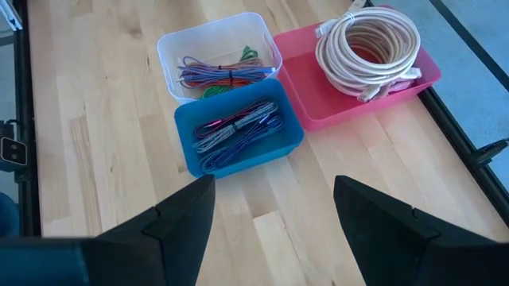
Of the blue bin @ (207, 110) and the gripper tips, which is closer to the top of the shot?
The blue bin @ (207, 110)
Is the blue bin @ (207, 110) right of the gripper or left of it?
Left
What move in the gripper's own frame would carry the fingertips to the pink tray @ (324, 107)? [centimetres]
Right by 12.4 centimetres, down by 5.6 centimetres, forward by 38.9 centimetres
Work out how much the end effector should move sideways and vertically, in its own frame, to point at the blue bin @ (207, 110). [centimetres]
Left by 9.0 centimetres, down by 5.0 centimetres
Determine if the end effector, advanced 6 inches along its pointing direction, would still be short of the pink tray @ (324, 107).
Yes
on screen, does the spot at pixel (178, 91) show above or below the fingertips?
Above
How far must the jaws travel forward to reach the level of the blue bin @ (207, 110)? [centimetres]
34.6 centimetres
